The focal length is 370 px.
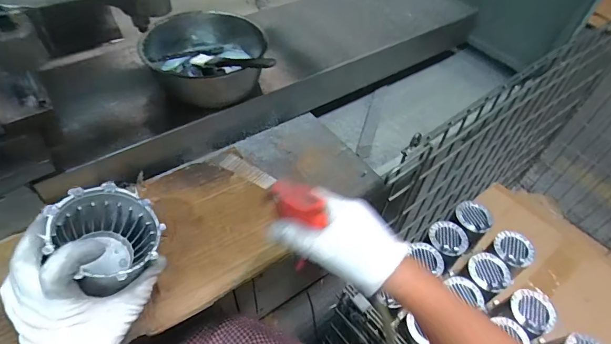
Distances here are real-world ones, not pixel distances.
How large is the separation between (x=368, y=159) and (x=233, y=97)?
0.887 ft

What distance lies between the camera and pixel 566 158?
1280mm

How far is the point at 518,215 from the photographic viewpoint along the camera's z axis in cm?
103.8

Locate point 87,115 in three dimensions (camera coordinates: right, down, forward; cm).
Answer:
(-32.6, -8.4, 54.6)

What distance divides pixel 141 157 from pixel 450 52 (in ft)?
2.573

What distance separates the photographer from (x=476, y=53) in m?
0.920

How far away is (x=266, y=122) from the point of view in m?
0.651

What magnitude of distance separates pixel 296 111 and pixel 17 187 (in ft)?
1.399

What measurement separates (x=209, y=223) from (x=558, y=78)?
0.815 meters

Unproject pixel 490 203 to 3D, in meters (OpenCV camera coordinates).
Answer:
(0.568, 0.096, 1.123)

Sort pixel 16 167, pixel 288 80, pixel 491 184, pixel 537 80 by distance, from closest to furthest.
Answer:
1. pixel 16 167
2. pixel 288 80
3. pixel 537 80
4. pixel 491 184

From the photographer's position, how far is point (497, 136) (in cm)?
82.2

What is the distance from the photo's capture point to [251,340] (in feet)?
1.859

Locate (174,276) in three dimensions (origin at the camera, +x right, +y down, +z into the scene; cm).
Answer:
(-15.8, 12.6, 44.0)

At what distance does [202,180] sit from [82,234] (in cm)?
19.3

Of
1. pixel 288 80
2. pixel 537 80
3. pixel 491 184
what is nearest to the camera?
pixel 288 80

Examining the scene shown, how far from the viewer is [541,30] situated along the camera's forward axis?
31.39 inches

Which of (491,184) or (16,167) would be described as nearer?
(16,167)

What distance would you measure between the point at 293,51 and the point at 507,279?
2.093 feet

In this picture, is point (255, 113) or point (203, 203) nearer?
point (203, 203)

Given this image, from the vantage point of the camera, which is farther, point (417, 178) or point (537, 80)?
point (537, 80)

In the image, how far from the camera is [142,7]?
12.94 inches

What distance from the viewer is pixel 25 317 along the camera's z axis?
30.8cm
